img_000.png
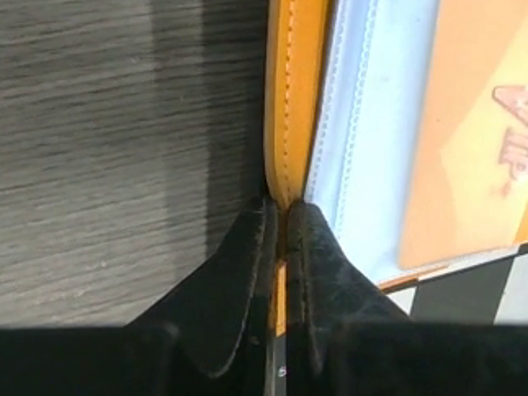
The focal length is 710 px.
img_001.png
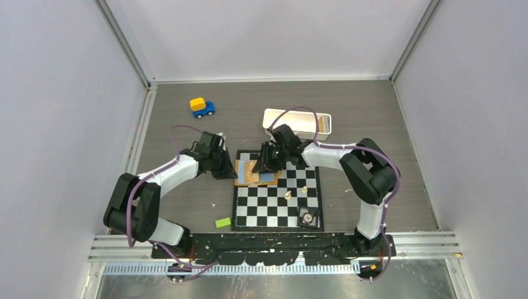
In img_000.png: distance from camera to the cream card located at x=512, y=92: 15 cm.
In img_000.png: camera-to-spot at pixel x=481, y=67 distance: 14 cm.
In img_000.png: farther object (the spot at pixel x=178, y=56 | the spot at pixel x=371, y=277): The spot at pixel x=371, y=277.
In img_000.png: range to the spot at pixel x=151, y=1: 14 cm.
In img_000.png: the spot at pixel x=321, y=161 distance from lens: 14 cm.
